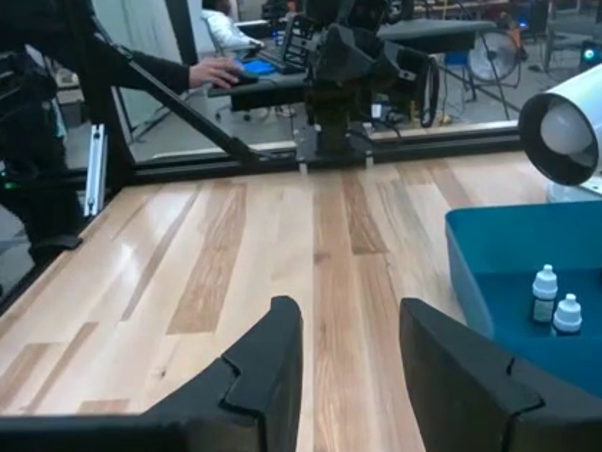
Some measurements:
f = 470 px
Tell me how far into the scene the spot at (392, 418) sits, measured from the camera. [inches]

12.2 inches

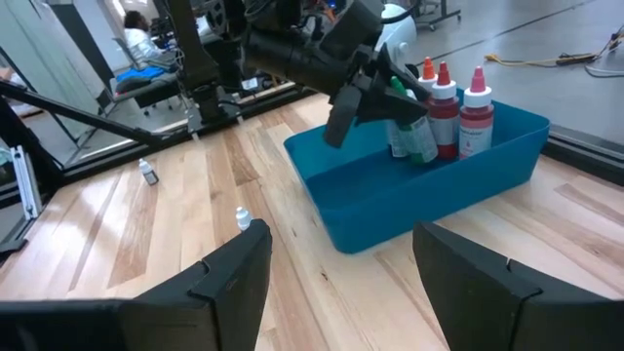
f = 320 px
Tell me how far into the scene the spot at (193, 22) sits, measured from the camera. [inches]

22.8 inches

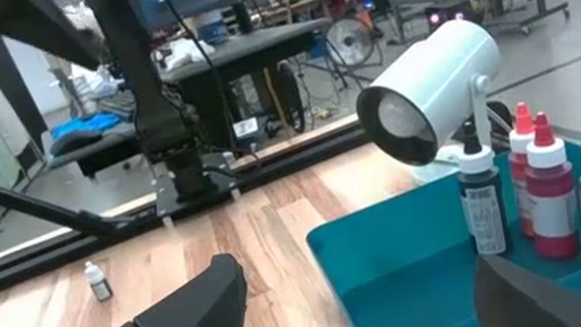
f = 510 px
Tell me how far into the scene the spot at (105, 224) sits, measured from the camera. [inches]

29.9 inches

